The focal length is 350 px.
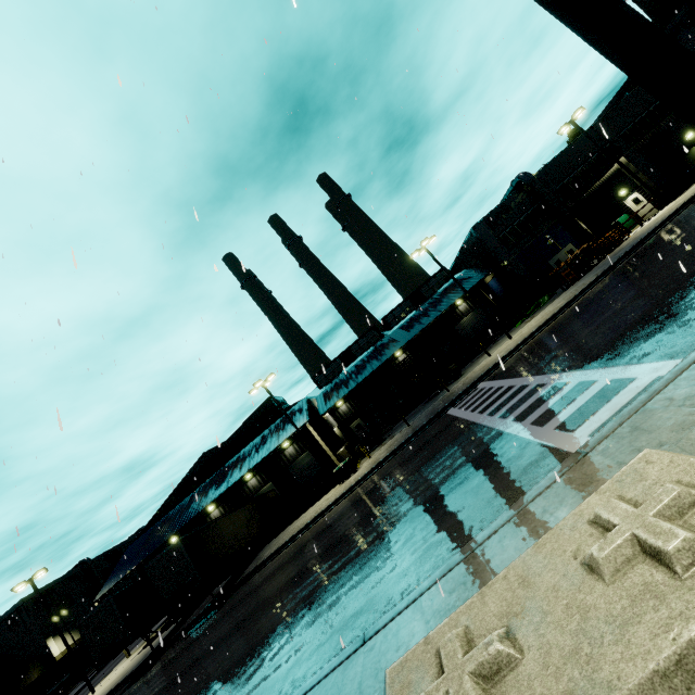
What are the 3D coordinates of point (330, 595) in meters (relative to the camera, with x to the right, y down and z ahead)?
(-0.46, 6.84, 9.58)

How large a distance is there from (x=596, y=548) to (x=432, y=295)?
44488 millimetres

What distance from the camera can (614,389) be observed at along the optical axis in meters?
7.86

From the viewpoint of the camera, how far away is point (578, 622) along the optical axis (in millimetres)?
1335

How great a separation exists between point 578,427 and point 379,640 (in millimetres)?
5744

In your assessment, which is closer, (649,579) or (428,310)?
(649,579)

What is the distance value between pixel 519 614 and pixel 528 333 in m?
23.1

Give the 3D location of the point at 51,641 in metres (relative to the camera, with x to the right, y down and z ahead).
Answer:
(-48.30, 47.95, 56.72)

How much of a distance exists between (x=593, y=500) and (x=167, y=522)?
40138 millimetres

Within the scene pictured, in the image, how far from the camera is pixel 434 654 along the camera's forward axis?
5.68ft

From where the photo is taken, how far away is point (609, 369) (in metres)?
8.95

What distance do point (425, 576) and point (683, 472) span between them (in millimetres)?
6643

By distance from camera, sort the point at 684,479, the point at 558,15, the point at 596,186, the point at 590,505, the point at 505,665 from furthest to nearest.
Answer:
1. the point at 596,186
2. the point at 558,15
3. the point at 590,505
4. the point at 684,479
5. the point at 505,665

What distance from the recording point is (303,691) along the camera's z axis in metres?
5.96

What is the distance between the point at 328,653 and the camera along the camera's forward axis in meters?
7.06

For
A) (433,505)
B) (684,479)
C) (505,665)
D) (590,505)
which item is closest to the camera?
(505,665)

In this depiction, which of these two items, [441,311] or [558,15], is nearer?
[558,15]

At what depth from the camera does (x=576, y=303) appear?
67.7 feet

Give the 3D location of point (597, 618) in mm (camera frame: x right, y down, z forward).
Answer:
(933, 1010, 1295)

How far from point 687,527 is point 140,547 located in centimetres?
4216

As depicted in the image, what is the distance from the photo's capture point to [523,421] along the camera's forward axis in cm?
1021

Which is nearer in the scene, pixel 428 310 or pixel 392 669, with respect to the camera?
pixel 392 669

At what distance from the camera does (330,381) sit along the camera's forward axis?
45094 mm
